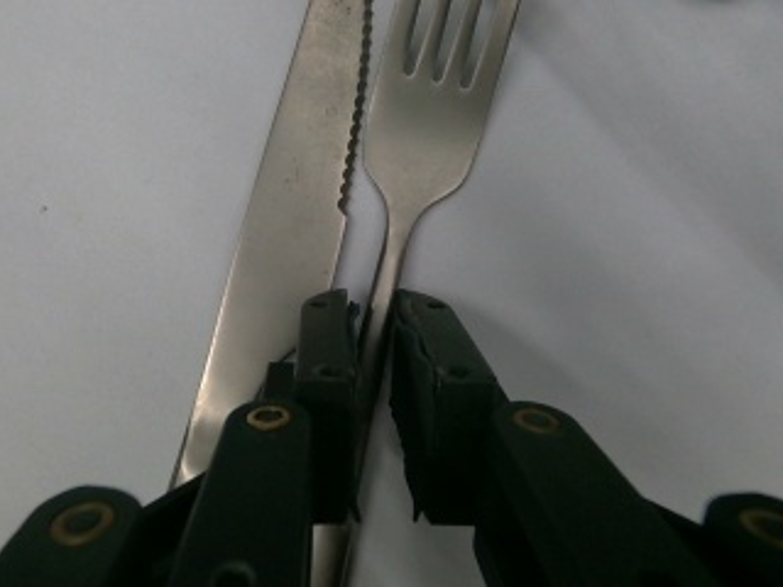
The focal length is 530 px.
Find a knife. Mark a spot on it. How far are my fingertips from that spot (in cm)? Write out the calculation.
Where the fingertips would meet: at (359, 324), depth ≈ 11.2 cm
Knife: at (289, 238), depth ≈ 11.0 cm
Forward = object depth - fingertip depth = 11.0 - 11.2 = -0.2 cm
Right of the fingertips ≈ -1.4 cm
Down from the fingertips ≈ -1.8 cm
Distance = √(forward² + right² + down²) = √((-0.2)² + (-1.4)² + (-1.8)²) = 2.3 cm
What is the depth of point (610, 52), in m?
0.11
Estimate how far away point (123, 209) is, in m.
0.11
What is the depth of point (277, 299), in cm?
11.0
